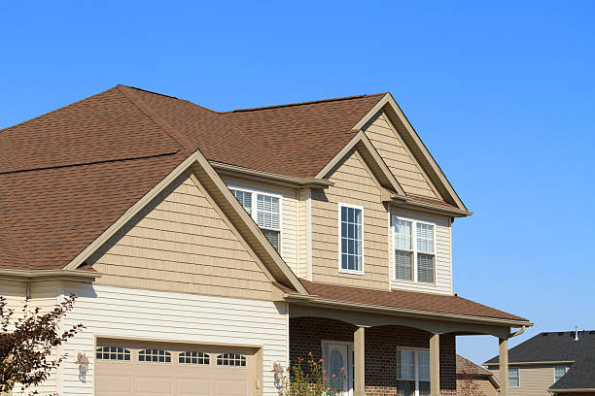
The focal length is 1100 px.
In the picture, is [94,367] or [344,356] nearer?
[94,367]

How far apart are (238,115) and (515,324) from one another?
1057 centimetres

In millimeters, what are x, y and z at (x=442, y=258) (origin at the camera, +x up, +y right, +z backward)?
(-1855, 4438, -33500)

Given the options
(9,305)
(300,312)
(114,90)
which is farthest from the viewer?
(114,90)

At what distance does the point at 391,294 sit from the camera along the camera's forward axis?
3020cm

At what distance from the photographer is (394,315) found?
28797 mm

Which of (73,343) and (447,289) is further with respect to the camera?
(447,289)

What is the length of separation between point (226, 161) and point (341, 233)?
4248 millimetres

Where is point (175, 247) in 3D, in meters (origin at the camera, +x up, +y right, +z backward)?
(-1.02, -2.52, -22.70)

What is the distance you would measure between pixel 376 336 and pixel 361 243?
9.36 feet

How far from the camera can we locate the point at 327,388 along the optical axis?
87.0ft

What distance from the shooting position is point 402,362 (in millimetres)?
31938

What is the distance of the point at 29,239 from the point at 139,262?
2201mm

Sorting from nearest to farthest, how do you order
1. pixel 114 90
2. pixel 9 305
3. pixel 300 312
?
pixel 9 305 < pixel 300 312 < pixel 114 90

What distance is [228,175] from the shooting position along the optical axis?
2709 centimetres

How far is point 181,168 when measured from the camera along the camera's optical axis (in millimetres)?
22672

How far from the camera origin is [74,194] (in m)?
22.9

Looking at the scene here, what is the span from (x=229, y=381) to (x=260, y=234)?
129 inches

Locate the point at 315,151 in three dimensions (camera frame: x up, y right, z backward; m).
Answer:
(1.26, 0.49, -29.97)

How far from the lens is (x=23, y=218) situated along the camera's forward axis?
2269 cm

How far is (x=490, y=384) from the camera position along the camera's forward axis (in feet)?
211

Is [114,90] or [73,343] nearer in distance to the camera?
[73,343]

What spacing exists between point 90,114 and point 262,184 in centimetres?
533
